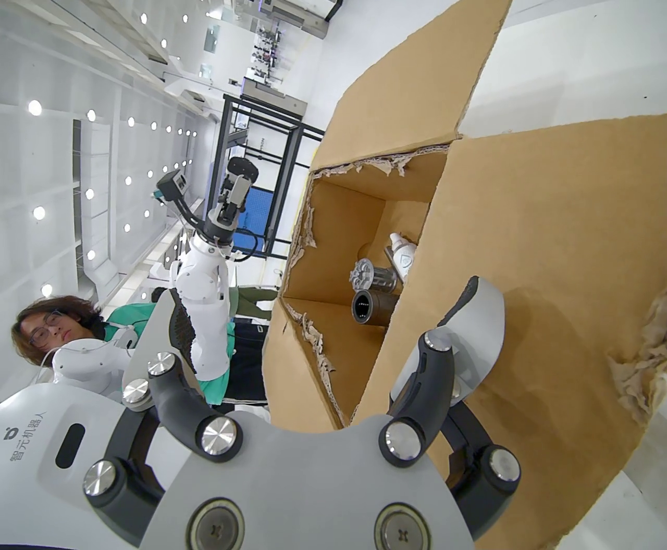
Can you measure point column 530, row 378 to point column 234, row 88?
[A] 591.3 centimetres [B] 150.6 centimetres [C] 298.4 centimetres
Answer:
A
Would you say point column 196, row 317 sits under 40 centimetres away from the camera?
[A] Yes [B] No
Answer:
B
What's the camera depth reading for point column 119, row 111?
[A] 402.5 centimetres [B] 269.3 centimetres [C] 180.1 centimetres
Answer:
A
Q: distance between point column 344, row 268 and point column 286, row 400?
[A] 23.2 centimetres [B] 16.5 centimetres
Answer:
A
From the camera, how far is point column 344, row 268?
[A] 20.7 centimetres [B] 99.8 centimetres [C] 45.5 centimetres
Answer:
C
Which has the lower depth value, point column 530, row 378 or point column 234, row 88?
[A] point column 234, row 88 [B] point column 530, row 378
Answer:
B
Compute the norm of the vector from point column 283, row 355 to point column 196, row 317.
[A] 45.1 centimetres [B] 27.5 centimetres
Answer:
B
